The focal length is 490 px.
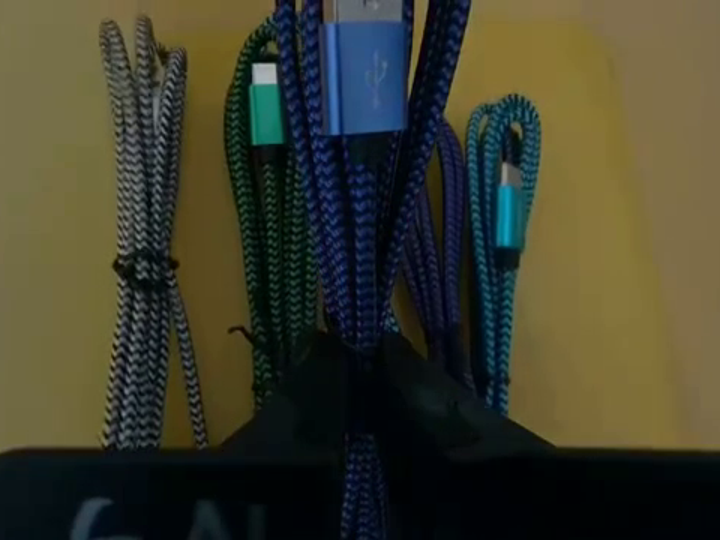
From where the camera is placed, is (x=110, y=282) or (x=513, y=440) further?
(x=110, y=282)

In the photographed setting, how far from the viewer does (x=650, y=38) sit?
0.587 feet

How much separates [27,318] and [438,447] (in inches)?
4.95

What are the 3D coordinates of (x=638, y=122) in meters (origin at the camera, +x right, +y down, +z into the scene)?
(0.094, -0.050, 0.172)

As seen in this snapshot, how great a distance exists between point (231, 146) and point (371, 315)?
0.228ft

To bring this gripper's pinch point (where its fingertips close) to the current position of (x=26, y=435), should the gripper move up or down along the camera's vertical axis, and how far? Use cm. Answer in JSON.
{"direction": "down", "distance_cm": 2.6}

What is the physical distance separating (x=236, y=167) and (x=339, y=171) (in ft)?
0.173

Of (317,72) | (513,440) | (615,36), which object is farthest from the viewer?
(615,36)

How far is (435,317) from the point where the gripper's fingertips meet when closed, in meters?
0.032

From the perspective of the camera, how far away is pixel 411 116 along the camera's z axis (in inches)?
3.69

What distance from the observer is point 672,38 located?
18.1cm

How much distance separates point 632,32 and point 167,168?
0.166 m

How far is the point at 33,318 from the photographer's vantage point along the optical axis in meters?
0.131

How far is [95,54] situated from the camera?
0.147 m

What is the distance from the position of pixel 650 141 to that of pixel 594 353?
7.5 cm

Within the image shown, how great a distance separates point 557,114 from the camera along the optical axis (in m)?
0.167

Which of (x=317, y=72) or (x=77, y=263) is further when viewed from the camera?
(x=77, y=263)

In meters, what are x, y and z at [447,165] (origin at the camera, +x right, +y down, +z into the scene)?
(0.024, -0.029, 0.140)

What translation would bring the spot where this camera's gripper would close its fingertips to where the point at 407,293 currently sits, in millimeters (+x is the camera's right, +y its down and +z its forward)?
(12, -14, 29)

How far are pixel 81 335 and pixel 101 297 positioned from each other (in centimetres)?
1.2

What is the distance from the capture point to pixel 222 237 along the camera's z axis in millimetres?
142

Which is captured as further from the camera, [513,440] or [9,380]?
[9,380]

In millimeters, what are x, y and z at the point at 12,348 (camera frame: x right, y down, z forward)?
(-98, 22, 129)

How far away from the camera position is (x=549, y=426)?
147 mm

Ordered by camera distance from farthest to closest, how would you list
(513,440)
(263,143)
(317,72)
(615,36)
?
(615,36) > (263,143) > (317,72) > (513,440)

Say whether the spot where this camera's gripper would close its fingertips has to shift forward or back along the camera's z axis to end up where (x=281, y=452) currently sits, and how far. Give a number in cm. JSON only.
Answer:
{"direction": "back", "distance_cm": 5.3}

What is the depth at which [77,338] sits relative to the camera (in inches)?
5.17
